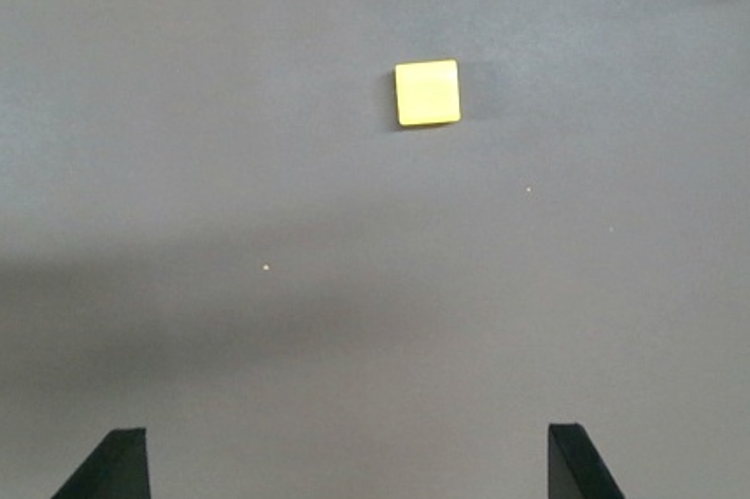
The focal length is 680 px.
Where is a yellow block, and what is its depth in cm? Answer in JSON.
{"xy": [428, 93], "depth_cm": 55.4}
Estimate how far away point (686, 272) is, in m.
0.605
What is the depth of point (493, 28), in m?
0.585
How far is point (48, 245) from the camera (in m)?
0.620
